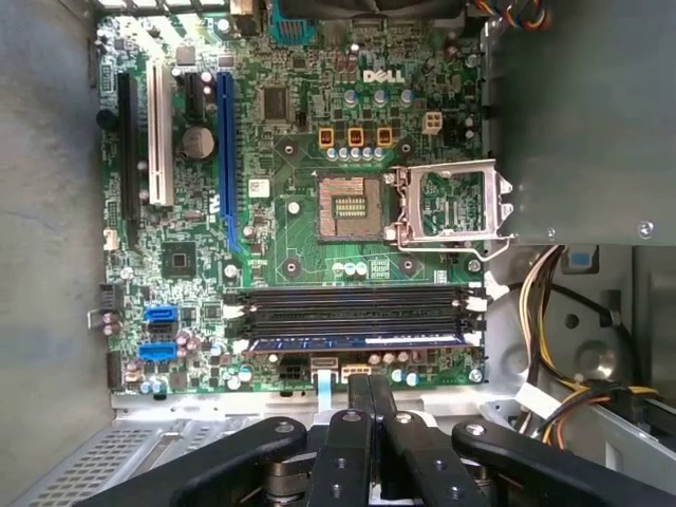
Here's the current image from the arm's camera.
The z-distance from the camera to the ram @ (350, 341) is 25 cm.
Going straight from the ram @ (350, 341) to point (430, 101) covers 16 cm.
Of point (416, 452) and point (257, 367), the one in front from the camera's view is point (416, 452).
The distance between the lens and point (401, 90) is 27 cm.
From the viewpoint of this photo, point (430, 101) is 27 cm away.
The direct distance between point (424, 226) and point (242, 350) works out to 14 cm.
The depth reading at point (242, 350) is 25 cm.
